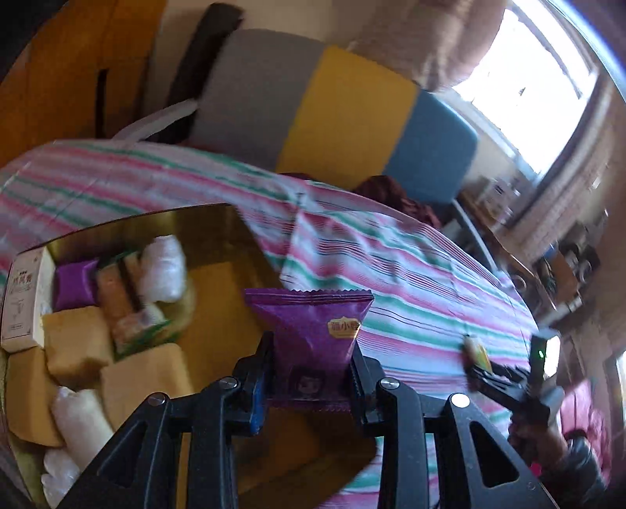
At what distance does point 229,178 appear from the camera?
1.212 feet

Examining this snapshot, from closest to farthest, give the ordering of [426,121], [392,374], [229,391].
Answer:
[229,391]
[392,374]
[426,121]

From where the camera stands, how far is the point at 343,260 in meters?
0.328

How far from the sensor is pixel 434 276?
1.359ft

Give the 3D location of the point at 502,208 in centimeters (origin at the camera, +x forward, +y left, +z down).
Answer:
(95.9, -106.4, -35.1)

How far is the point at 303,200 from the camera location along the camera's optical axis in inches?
15.55

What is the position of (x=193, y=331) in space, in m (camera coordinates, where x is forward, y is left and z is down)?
(0.200, 0.105, 0.054)

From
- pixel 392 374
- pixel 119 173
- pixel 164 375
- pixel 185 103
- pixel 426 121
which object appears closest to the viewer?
pixel 164 375

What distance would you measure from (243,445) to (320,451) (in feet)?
0.219

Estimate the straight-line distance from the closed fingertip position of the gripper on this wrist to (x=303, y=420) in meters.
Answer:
0.108

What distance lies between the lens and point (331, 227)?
1.226ft

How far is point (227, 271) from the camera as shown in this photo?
25.3 centimetres

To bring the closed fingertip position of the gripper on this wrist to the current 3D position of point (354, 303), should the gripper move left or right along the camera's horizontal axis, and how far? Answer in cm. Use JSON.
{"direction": "right", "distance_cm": 2.0}

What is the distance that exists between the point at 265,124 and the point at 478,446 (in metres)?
0.945

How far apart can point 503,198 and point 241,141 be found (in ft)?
4.291

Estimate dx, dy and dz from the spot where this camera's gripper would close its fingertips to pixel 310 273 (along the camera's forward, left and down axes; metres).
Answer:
(0.176, -0.004, -0.035)

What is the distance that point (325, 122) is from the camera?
74.3 cm

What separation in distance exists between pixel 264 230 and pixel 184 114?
706 mm

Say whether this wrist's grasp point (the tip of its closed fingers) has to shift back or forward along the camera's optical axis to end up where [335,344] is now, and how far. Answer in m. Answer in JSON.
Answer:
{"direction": "back", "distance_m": 0.036}

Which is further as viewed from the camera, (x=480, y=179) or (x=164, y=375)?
(x=480, y=179)

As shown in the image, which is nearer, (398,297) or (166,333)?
(166,333)

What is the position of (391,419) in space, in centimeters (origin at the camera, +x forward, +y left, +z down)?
(6.3, -2.6, 4.6)

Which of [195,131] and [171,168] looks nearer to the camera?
[171,168]

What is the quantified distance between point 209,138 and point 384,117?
0.672 m

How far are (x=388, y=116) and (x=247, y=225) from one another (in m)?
0.808

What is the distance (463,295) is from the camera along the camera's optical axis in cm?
42.6

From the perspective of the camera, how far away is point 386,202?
62.5 centimetres
